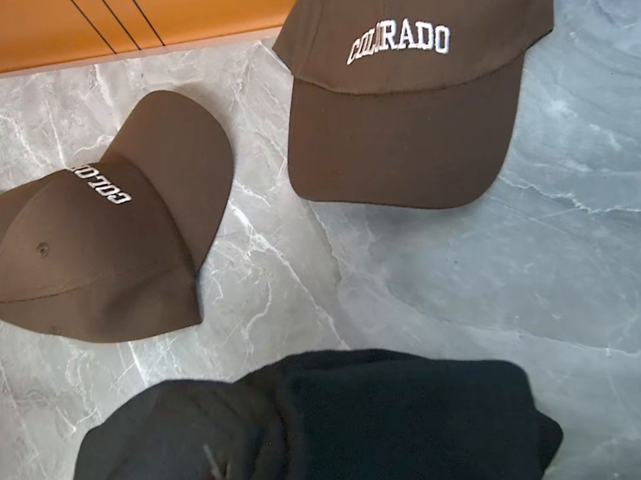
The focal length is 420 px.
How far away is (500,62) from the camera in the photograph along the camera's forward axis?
12.25 inches

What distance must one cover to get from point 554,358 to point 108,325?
0.276m

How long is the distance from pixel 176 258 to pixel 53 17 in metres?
0.349

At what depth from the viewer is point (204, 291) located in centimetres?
31.8

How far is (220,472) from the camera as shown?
83mm

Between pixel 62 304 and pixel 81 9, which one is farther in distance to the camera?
pixel 81 9

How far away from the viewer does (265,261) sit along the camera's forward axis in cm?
31.7

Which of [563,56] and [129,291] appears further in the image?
[563,56]

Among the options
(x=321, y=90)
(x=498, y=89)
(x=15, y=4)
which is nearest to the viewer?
(x=498, y=89)

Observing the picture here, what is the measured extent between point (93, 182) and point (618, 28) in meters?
0.384

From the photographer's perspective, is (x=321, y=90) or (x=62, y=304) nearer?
(x=62, y=304)

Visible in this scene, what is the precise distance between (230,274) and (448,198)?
162 mm

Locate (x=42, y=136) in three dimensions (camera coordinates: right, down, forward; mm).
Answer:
(-318, -111, 433)

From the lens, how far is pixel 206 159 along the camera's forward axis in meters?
0.344

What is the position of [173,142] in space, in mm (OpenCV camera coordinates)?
(-126, -78, 340)

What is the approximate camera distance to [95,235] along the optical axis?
26.9 cm

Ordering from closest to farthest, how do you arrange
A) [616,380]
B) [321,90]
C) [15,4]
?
[616,380]
[321,90]
[15,4]

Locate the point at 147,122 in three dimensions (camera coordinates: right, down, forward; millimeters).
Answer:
(-154, -97, 350)

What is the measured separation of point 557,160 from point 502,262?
0.075 m

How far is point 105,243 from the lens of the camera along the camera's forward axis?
270mm

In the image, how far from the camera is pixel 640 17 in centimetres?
32.5

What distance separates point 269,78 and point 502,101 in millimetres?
192

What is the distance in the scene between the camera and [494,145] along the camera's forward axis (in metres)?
0.304
